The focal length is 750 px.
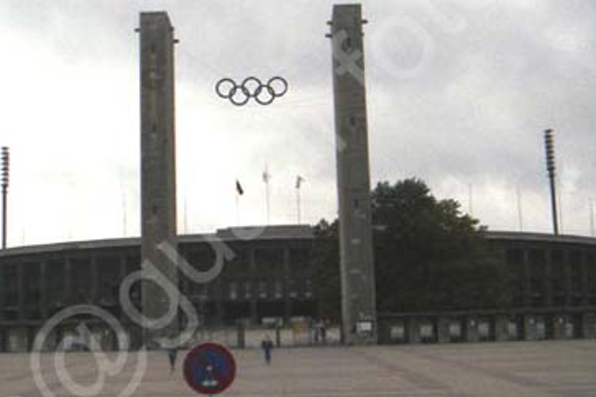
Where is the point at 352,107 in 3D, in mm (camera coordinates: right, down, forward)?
(4063, -6871, 57169)

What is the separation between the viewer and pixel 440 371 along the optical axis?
32035 millimetres

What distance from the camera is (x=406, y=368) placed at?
113ft

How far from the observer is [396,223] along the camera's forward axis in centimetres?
6457

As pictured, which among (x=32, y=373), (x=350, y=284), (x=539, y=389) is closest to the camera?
(x=539, y=389)

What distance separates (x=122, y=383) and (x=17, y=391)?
458 cm

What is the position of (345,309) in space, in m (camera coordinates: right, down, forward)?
(3.56, 8.37, 56.30)

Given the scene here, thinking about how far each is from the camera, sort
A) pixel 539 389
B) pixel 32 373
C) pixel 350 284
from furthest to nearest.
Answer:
pixel 350 284 > pixel 32 373 > pixel 539 389

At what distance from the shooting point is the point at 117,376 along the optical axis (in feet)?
111

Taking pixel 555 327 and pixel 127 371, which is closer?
pixel 127 371

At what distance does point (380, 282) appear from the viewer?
210ft

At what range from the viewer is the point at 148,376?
33.4 m

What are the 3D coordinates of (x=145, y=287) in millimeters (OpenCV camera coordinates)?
(-11318, 6640, 54578)

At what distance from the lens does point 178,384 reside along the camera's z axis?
29067 mm

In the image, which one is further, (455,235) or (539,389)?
(455,235)

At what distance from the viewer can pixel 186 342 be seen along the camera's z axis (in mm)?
54156

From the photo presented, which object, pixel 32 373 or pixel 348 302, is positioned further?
pixel 348 302

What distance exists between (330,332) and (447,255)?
12.2 m

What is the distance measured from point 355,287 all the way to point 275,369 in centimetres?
2068

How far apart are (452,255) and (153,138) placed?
27.2 m

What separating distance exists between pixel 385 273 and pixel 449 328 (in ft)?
28.1

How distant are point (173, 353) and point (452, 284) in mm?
33632

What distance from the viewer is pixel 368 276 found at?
182 ft
